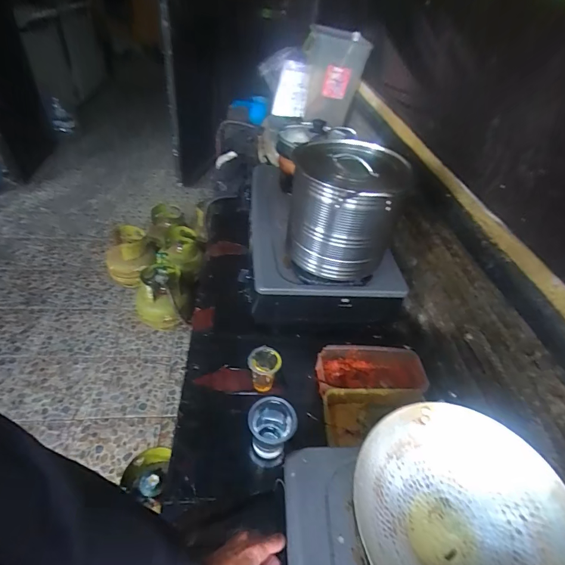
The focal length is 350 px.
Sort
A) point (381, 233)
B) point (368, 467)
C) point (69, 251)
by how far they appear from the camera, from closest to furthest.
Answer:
point (368, 467) → point (381, 233) → point (69, 251)

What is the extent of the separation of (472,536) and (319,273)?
1.876ft

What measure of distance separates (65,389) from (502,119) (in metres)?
1.712

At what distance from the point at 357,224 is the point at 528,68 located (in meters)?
0.441

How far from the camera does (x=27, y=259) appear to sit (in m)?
1.982

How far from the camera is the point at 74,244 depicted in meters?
2.121

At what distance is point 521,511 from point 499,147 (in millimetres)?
732

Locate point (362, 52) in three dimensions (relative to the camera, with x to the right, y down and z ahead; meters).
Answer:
(0.348, -1.005, 1.535)

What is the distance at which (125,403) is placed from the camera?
1.425 metres

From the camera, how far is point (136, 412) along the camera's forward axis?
1.401 m

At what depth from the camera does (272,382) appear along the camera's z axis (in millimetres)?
841

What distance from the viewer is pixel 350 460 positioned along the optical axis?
1.882 ft

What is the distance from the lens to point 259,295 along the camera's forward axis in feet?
2.913

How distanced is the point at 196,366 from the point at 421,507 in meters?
0.560

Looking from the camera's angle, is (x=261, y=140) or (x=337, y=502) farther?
(x=261, y=140)

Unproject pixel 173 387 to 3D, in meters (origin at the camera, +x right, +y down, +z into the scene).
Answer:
(-0.462, 0.447, 1.490)

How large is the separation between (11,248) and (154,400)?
53.55 inches

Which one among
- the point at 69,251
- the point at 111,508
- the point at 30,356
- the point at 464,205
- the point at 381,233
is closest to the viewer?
the point at 111,508

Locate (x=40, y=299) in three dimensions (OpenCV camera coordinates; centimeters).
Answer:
(-122.3, 8.6, 177.1)

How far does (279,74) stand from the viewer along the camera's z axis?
6.072 ft

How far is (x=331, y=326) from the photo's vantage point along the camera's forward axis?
96.4 cm

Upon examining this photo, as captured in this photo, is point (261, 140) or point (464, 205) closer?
point (464, 205)
